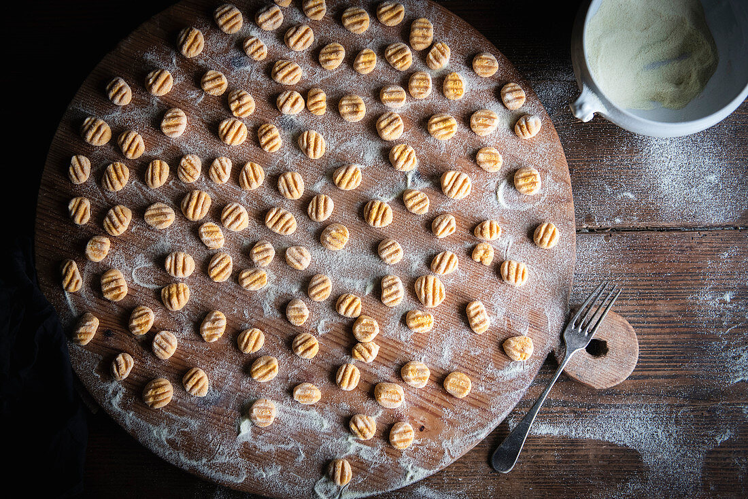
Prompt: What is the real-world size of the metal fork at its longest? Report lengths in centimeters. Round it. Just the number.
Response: 19

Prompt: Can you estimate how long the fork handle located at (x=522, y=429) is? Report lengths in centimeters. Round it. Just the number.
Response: 12

